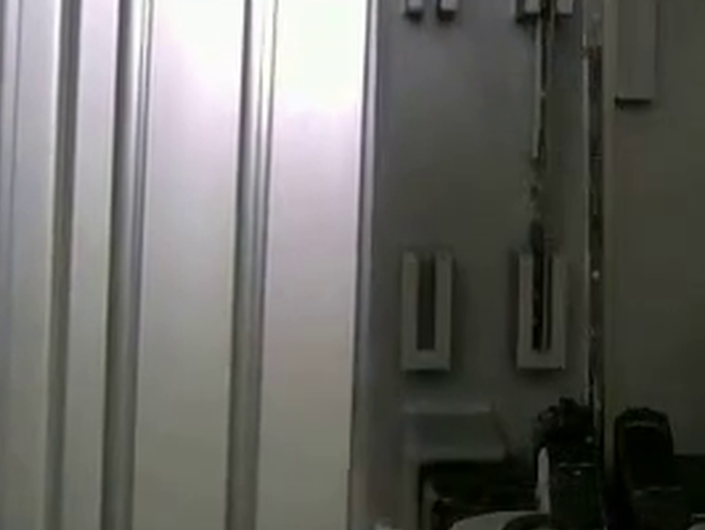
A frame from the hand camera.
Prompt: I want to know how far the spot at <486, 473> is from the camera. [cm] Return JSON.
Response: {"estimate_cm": 29.9}

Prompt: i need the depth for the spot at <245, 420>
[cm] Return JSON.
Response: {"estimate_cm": 35.3}

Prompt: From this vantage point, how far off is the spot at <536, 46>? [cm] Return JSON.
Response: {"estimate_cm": 32.4}

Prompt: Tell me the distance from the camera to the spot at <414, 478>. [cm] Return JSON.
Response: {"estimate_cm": 31.6}

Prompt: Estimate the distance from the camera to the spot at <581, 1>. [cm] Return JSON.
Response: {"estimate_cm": 32.0}

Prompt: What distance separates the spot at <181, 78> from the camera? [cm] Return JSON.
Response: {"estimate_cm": 34.0}

